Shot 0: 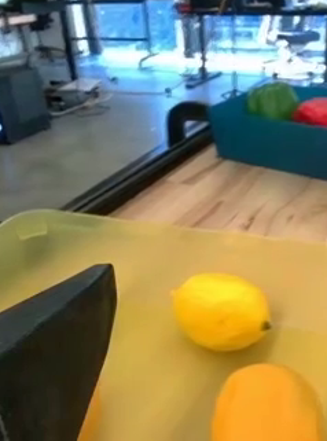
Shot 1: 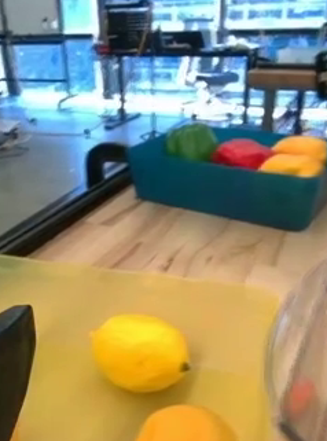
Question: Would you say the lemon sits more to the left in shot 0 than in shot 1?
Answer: no

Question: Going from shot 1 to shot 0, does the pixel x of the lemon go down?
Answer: no

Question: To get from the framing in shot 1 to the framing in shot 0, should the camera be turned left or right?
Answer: left

